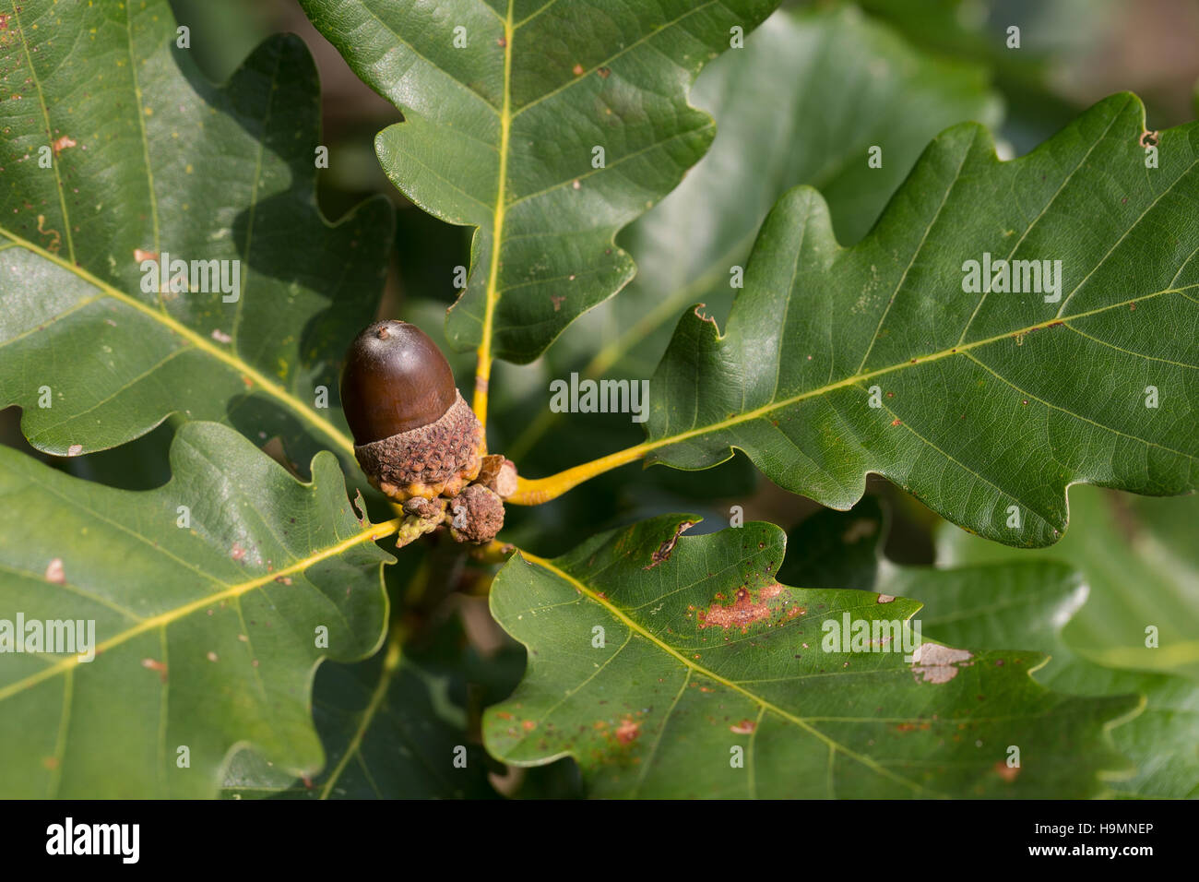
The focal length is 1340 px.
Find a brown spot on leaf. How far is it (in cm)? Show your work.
Pixel: (746, 610)
Edges: (699, 621), (802, 607)
Size in pixels = √((802 - 699)² + (621 - 607)²) = 104 px
Actual size ≈ 1.4 cm
Depth = focal length × actual size / size in pixels = 1340 × 1.4 / 104 = 18.0 cm
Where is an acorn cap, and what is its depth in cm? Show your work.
Pixel: (427, 456)
Edges: (367, 478), (482, 435)
Size in pixels = √((482 - 367)² + (478 - 435)²) = 123 px
Actual size ≈ 1.7 cm
Depth = focal length × actual size / size in pixels = 1340 × 1.7 / 123 = 18.5 cm
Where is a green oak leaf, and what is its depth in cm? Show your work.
Pixel: (762, 683)
Edges: (498, 621), (1121, 765)
Size in pixels = √((1121 - 498)² + (765 - 621)²) = 639 px
Actual size ≈ 7.9 cm
Depth = focal length × actual size / size in pixels = 1340 × 7.9 / 639 = 16.6 cm
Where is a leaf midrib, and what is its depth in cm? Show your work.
Pixel: (724, 683)
Edges: (523, 557), (947, 794)
Size in pixels = √((947 - 523)² + (794 - 557)²) = 486 px
Actual size ≈ 6.4 cm
Depth = focal length × actual size / size in pixels = 1340 × 6.4 / 486 = 17.6 cm
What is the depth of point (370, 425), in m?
0.177
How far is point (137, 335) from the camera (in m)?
0.197
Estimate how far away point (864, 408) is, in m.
0.187
